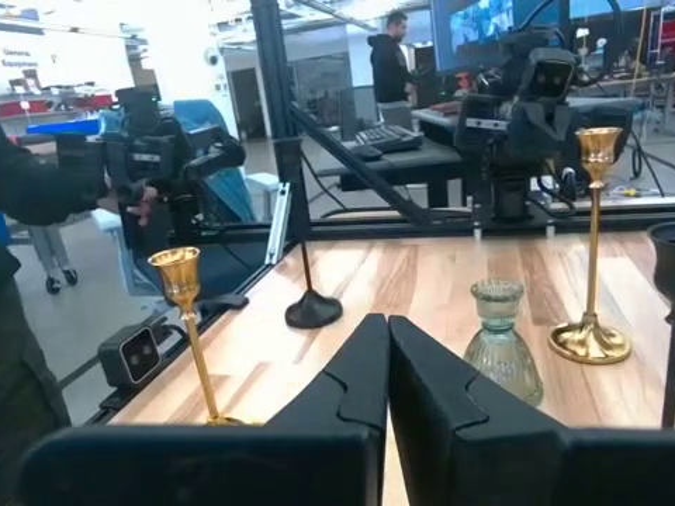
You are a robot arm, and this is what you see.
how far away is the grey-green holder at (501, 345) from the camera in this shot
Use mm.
353 mm.
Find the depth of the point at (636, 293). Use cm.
50.0 cm.
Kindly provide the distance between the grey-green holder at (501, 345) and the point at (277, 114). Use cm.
55.1 cm.
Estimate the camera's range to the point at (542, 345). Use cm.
43.0 cm.
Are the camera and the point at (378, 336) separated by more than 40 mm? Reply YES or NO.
YES.
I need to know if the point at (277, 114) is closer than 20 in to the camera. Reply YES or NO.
NO.
